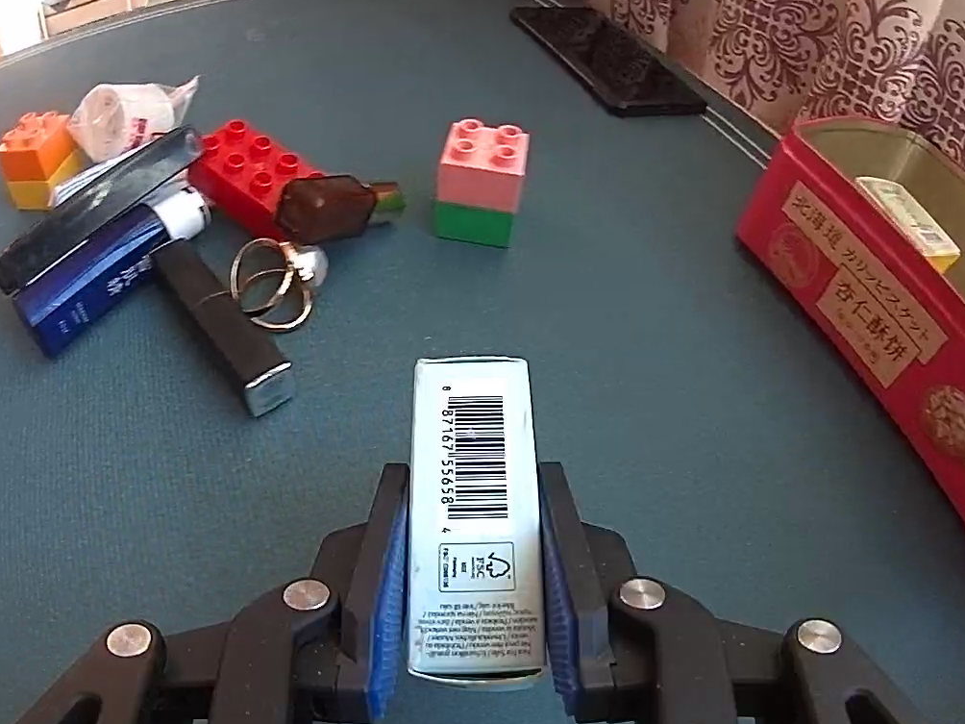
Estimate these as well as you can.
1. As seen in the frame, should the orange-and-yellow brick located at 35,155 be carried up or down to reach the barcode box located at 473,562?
down
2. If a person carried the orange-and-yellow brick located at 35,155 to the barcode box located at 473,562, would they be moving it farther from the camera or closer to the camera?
closer
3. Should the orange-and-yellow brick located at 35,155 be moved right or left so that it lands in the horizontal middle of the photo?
right
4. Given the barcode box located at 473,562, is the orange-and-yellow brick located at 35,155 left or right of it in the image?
left
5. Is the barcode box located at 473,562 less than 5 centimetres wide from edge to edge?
yes
